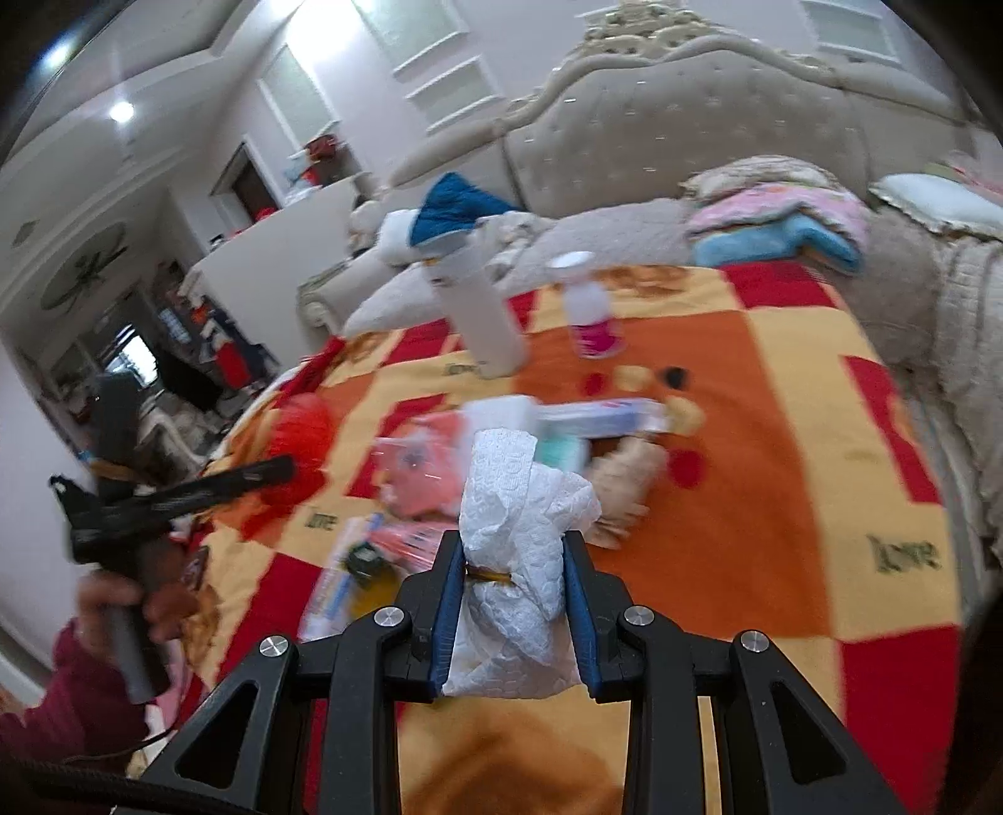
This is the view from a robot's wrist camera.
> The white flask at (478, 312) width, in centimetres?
It's about 6 centimetres across.
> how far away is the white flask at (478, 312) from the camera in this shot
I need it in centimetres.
Looks like 39 centimetres.
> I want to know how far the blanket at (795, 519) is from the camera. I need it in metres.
0.18 metres or so.
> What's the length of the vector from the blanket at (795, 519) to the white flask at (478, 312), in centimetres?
Close to 34 centimetres.
